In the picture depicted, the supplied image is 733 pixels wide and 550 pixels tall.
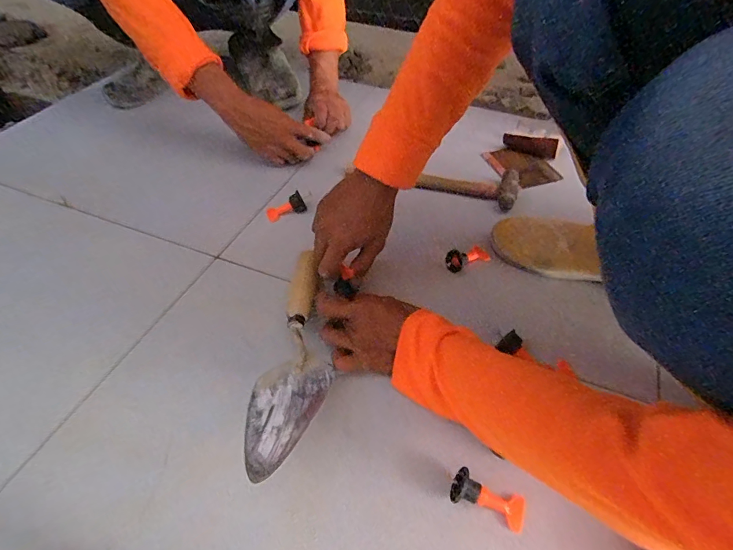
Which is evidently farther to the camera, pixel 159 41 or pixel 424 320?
pixel 159 41

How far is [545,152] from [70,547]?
850 millimetres

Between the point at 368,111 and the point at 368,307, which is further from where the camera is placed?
the point at 368,111

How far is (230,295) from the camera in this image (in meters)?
0.585

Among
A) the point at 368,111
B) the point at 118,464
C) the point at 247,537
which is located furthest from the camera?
the point at 368,111

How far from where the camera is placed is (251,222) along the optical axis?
2.193 ft

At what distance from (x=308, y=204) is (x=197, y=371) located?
12.21 inches

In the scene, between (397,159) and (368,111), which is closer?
(397,159)

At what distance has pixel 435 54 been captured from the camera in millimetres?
432

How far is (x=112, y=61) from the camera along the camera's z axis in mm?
1262

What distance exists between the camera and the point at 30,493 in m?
0.415

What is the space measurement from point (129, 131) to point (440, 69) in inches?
27.74

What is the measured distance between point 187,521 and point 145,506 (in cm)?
4.6

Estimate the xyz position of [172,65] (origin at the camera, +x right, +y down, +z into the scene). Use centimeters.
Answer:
(-31.4, -34.2, 69.7)

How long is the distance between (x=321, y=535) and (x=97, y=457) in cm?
24.5

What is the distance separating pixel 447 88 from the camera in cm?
45.3

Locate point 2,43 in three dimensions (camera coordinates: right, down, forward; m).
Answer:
(-1.020, -0.653, 1.228)

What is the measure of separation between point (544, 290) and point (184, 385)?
47.1 cm

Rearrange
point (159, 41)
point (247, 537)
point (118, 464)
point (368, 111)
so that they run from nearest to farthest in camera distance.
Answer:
1. point (247, 537)
2. point (118, 464)
3. point (159, 41)
4. point (368, 111)

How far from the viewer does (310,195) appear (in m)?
0.705

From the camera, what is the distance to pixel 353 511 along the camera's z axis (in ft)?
1.315

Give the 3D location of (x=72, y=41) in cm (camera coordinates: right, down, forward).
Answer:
(-81.3, -64.7, 120.2)

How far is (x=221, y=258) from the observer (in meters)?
0.621
